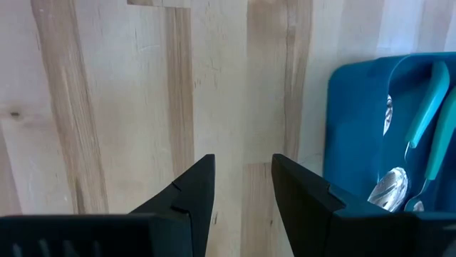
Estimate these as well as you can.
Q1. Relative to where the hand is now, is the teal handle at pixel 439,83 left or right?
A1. right

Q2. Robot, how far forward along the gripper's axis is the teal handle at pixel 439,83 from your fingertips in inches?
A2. 5

